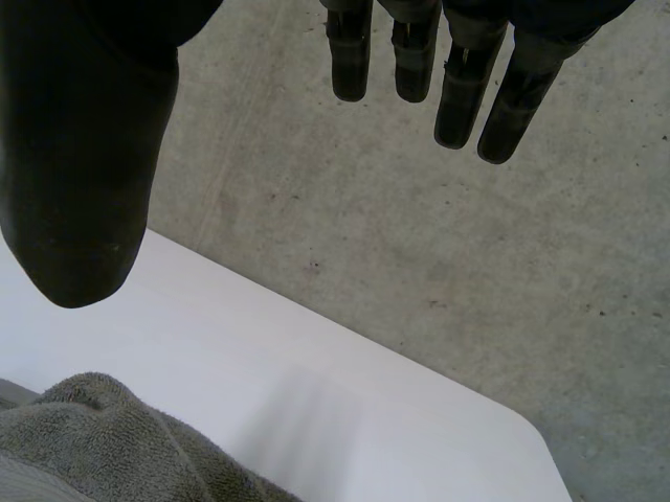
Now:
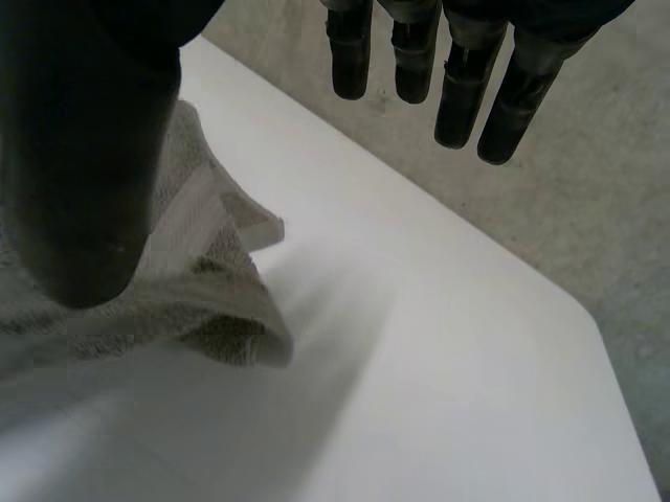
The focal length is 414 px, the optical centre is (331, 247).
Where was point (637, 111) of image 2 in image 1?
[522, 253]
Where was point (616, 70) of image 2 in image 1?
[497, 225]
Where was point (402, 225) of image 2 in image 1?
[352, 388]
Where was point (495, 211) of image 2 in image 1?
[432, 346]
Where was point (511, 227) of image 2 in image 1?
[448, 358]
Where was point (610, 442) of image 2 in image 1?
out of view
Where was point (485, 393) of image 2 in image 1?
out of view
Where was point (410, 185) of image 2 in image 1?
[353, 335]
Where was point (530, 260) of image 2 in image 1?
[471, 385]
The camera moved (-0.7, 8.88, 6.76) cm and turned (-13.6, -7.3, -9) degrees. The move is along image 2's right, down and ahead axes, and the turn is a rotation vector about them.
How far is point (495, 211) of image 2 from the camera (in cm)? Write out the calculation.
Same point in image 1: (432, 346)
Lens distortion: small
Corrected for the turn = (432, 346) rotated by (13.6, 7.3, 9) degrees = (476, 267)
Parallax in y = 267 − 211 = 56 px
Pixels from centre = 267 − 247 = 20 px
Depth = (focal length × move down − pixels from centre × move ahead) / parallax = (414 × 8.88 − 20 × 6.76) / 56 = (3676.32 − 135.2) / 56 = 3541.12 / 56 = 63.2 cm
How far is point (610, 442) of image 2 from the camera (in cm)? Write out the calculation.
Same point in image 1: out of view, so can't triangulate
Estimated depth ≈ 37.5 cm
